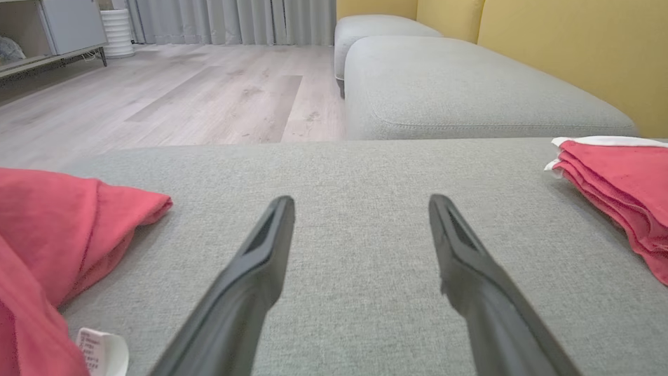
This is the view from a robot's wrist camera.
Question: If I'm looking through this camera, how far away is the wooden floor at (177, 93)?
Answer: 1.94 metres

Question: Could you estimate how far the spot at pixel (178, 70) is from the camera?
Answer: 2.43 metres

Question: Need to know the nearer one: the spot at pixel (589, 59) or the spot at pixel (115, 126).
Answer: The spot at pixel (589, 59)

Question: Range to the spot at pixel (523, 18)?
Answer: 1.13 metres

Question: farther from camera: the spot at pixel (582, 130) or the spot at pixel (227, 32)?
Answer: The spot at pixel (227, 32)

Question: the depth at the spot at pixel (569, 186)?
Answer: 0.31 metres

Question: dist the wooden floor at (177, 93) to the spot at pixel (589, 59)?
Answer: 1.91 metres

